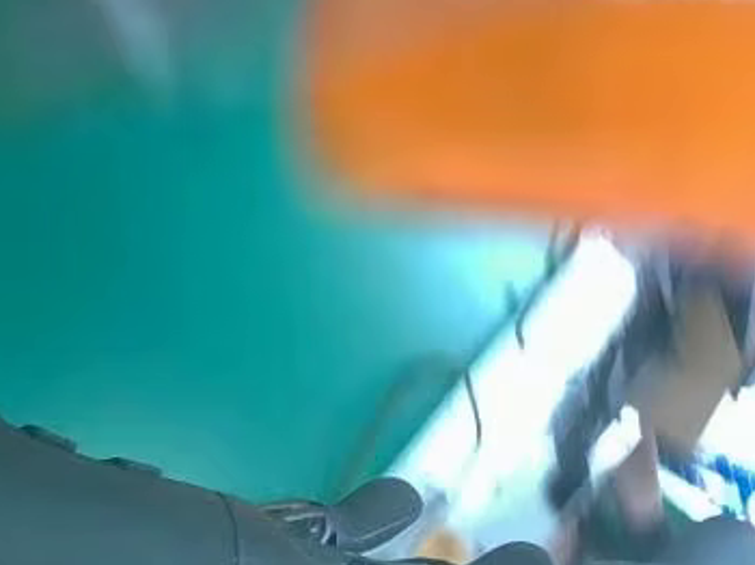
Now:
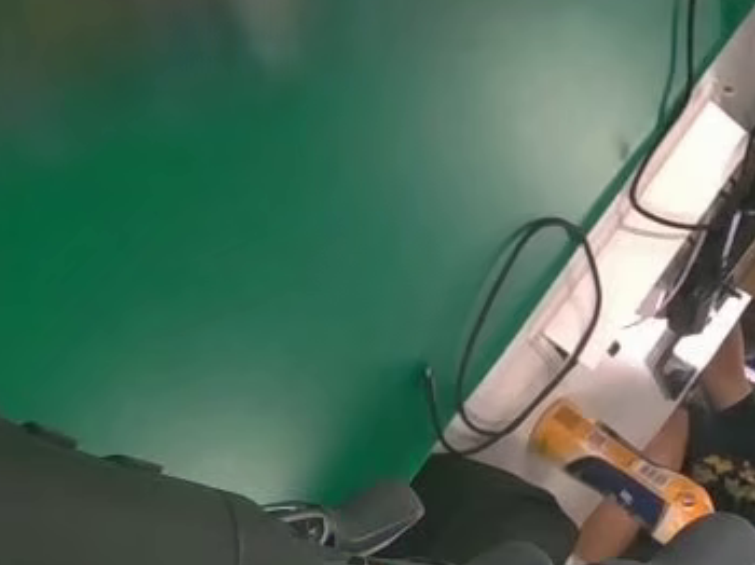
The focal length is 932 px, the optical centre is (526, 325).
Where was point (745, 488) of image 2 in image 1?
out of view
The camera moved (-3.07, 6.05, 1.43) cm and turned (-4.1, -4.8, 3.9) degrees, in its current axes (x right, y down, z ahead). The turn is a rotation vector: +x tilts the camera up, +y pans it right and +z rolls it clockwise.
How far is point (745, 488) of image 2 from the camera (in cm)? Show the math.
Match in image 1: out of view, so can't triangulate
Estimated depth ≈ 127.5 cm
